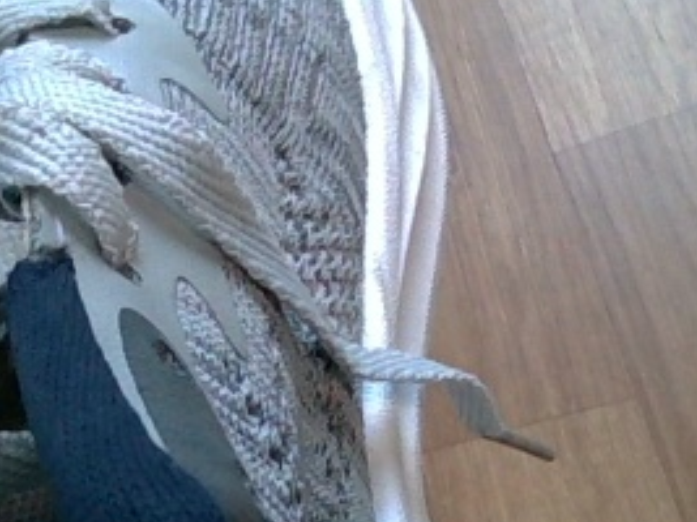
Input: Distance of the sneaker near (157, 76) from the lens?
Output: 0.121 meters
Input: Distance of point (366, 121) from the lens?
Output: 0.160 meters
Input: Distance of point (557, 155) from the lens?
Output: 0.601 meters
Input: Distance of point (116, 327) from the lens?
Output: 0.077 meters
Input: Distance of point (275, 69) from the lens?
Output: 0.147 meters
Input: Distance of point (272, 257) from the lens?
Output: 0.113 meters
